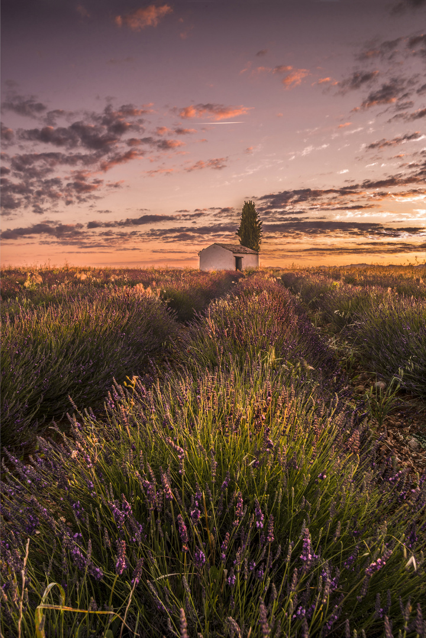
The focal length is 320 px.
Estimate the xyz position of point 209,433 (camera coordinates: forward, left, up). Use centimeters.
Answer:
(170, 2, -61)

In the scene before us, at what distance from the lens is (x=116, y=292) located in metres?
7.57

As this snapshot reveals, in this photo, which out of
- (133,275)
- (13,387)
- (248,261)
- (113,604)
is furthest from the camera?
(248,261)

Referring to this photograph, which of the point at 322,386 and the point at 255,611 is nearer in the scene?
the point at 255,611

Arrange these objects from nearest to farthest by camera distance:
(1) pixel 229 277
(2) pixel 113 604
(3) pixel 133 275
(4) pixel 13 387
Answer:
(2) pixel 113 604, (4) pixel 13 387, (3) pixel 133 275, (1) pixel 229 277

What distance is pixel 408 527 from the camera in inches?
57.3

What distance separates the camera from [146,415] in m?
2.18

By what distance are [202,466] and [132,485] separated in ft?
1.04

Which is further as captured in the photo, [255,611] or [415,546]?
[415,546]

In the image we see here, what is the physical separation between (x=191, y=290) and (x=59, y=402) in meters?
7.49

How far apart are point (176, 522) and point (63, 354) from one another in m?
2.84

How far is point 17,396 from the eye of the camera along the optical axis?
293cm

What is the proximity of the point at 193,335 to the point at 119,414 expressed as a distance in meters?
3.50

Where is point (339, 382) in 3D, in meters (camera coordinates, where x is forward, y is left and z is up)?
(3.34, -1.33, -0.67)

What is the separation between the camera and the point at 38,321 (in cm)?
442

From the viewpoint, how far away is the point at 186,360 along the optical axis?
4.21 metres

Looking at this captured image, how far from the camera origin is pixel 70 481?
1.58m

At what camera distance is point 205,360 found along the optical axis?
3.90m

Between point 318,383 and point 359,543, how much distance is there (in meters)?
1.60

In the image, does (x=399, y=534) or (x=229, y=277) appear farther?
(x=229, y=277)

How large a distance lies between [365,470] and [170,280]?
1161 centimetres

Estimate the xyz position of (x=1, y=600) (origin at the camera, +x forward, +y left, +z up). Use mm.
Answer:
(1000, 663, -884)

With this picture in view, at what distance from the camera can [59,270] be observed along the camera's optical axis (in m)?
15.1
